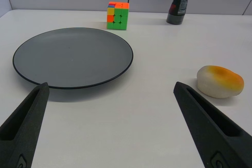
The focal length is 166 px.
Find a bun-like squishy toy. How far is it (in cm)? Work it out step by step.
Pixel: (220, 81)
Edges: (214, 98), (224, 68)
Span in the image = √((224 − 214)² + (98 − 68)²) = 32 px
True span ≈ 5.0 cm
Depth = focal length × true span ÷ span in the image = 166 × 5.0 ÷ 32 = 25.9 cm
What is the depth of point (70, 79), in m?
0.280
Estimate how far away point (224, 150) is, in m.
0.072
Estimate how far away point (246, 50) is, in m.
0.382
